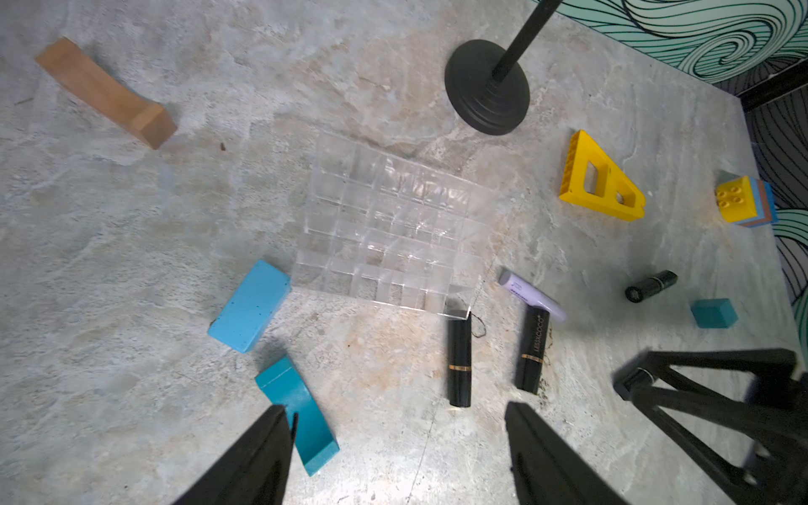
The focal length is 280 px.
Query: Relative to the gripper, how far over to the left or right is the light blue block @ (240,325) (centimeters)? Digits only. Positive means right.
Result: -10.9
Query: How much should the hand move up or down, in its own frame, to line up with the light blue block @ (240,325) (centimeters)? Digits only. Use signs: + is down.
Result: 3.9
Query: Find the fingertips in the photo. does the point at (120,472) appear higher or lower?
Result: Lower.
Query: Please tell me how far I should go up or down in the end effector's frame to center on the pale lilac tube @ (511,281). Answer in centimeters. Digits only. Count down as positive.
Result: 6.5
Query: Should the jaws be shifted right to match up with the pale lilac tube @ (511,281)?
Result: Yes.
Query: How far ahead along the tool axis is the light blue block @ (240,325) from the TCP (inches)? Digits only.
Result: 3.6
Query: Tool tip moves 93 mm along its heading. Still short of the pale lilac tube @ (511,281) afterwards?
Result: Yes.
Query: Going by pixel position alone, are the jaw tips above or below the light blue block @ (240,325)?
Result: Below.
